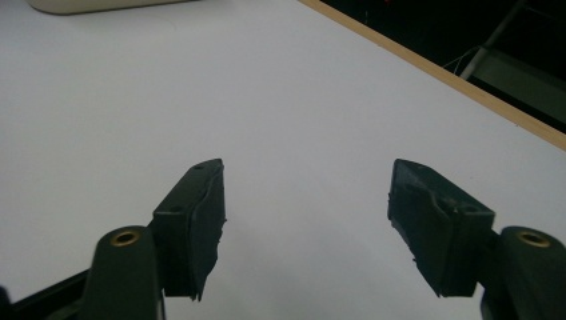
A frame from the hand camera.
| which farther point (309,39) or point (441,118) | point (309,39) |
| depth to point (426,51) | 61 in |
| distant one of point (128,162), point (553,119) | point (553,119) |
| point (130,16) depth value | 13 in |
